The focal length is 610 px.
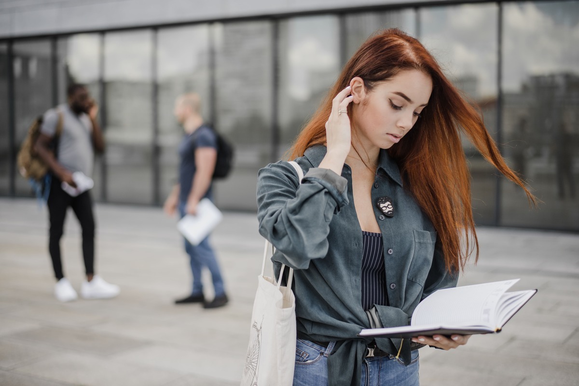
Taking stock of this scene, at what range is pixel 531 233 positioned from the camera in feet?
32.9

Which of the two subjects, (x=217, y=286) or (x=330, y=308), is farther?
(x=217, y=286)

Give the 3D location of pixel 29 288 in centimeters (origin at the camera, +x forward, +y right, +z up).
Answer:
(636, -271, -99)

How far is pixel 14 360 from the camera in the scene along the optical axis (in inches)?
164

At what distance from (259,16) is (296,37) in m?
0.85

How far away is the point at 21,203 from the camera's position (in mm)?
14289

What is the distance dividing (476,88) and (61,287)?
7535 mm

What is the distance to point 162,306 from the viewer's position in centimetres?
575

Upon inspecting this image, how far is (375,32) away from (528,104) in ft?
29.5

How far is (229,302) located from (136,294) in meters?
1.05

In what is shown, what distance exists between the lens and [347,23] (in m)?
11.3

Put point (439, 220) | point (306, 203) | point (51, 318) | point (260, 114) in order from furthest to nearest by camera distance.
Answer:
point (260, 114) > point (51, 318) > point (439, 220) > point (306, 203)

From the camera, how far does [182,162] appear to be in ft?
18.8

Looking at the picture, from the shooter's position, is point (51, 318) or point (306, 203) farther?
point (51, 318)

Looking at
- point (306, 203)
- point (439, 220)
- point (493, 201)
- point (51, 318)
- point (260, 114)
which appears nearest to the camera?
point (306, 203)

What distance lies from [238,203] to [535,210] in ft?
18.6

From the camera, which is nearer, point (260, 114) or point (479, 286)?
point (479, 286)

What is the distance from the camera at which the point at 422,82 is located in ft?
5.75

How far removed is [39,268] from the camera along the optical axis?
7320 mm

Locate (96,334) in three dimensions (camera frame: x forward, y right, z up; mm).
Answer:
(4832, -1525, -1117)

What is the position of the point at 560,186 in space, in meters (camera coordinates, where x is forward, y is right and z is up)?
(9.98, 4.43, 0.11)

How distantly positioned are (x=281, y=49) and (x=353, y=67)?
10.5 meters

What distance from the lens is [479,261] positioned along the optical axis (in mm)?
7766
